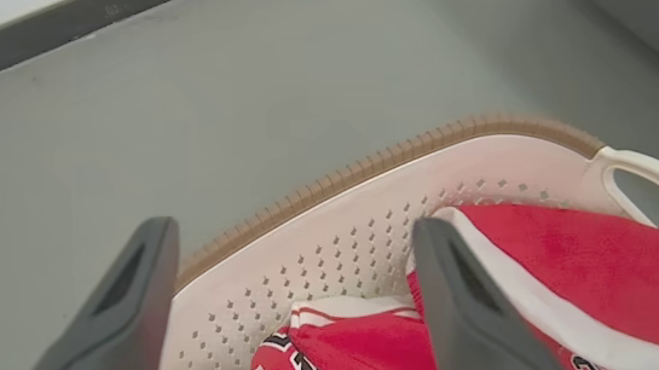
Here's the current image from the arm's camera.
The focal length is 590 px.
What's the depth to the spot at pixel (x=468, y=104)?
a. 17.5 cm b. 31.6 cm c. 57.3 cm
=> c
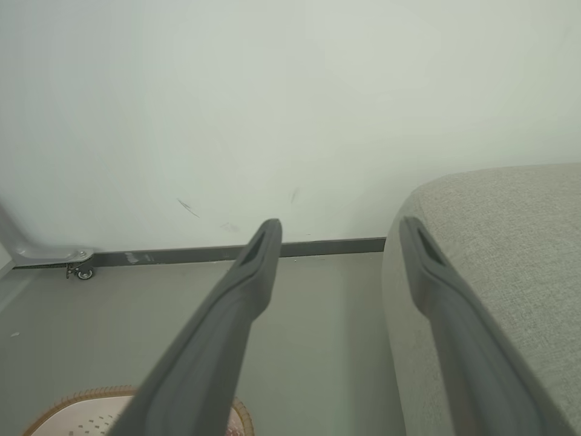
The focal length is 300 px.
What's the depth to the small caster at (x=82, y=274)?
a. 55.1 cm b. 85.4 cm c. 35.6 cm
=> b
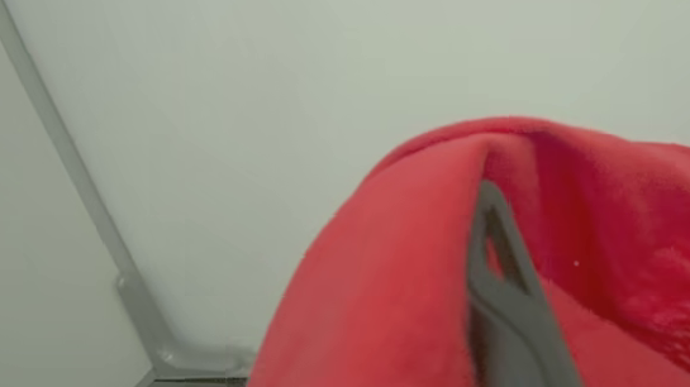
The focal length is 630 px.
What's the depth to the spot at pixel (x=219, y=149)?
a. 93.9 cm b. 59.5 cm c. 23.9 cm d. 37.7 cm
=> a
